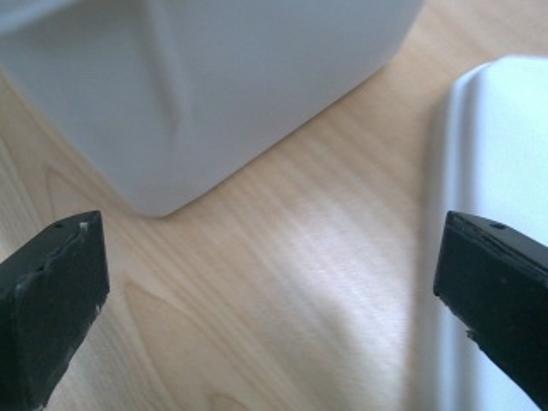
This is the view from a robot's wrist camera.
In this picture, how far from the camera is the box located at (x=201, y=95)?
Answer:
About 109 mm from the camera.
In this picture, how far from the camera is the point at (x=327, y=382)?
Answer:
About 145 mm from the camera.
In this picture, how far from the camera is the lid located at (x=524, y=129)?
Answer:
About 157 mm from the camera.
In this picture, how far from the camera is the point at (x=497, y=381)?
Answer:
About 135 mm from the camera.
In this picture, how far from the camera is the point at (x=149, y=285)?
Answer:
About 155 mm from the camera.
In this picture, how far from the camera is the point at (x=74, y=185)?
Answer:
About 171 mm from the camera.
